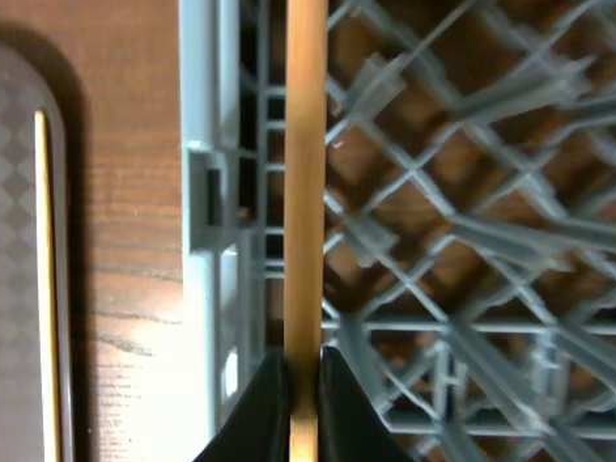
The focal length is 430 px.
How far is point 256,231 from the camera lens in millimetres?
206

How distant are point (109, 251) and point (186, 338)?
63 mm

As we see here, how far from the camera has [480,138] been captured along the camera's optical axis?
0.216 meters

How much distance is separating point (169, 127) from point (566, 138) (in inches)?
7.99

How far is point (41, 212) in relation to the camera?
0.220 metres

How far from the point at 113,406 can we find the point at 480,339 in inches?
8.06

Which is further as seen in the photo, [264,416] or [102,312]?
[102,312]

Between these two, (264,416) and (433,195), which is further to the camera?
(433,195)

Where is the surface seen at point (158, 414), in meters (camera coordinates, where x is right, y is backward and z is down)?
(-0.085, -0.238, 0.104)

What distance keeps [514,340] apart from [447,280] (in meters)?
0.047

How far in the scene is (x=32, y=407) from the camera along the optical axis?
0.235 metres

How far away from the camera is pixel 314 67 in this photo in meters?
0.078

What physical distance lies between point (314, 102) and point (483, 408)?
208mm

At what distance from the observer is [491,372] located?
0.205 metres

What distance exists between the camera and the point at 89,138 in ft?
0.721

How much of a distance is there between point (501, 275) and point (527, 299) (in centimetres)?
1.8

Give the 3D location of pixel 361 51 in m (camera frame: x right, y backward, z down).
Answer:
(0.026, -0.210, -0.089)

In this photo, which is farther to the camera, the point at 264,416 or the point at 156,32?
the point at 156,32

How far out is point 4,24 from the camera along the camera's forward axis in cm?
21.2

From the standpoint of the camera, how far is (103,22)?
0.213 metres

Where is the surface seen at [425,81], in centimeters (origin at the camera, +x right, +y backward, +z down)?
(5.9, -21.4, -7.5)
